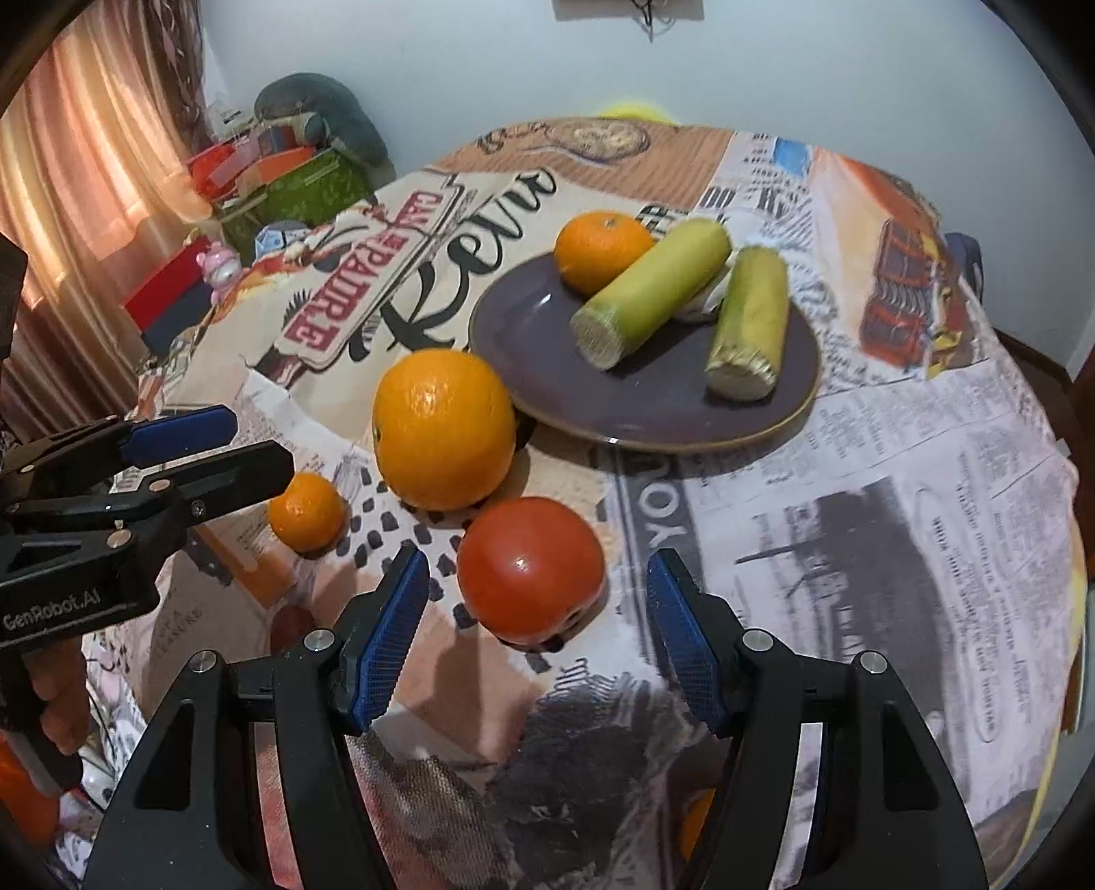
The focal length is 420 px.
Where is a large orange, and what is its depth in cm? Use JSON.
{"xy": [445, 427], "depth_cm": 14.7}
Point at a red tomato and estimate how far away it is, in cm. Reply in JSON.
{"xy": [530, 568], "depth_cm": 12.0}
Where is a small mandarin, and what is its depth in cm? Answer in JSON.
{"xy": [305, 513], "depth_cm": 16.5}
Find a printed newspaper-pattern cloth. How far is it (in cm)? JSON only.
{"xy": [890, 513], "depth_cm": 14.1}
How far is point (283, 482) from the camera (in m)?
0.122
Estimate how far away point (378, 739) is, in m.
0.117
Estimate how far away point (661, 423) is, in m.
0.181
